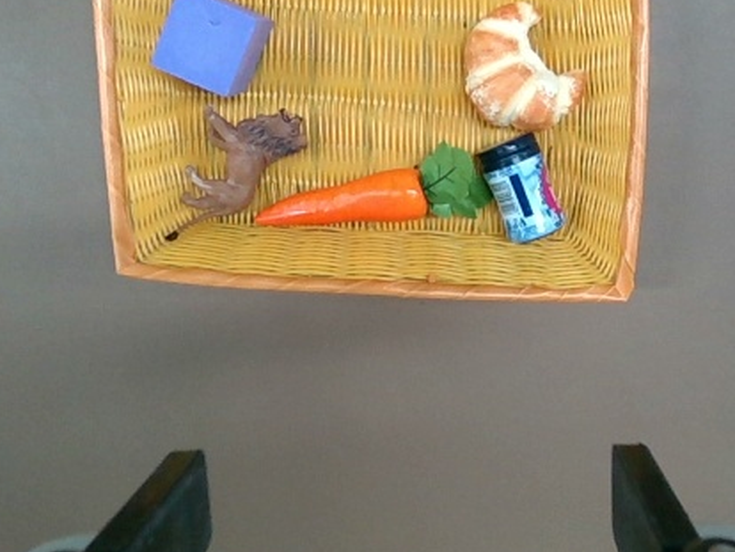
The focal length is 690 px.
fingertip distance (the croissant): 38.5 cm
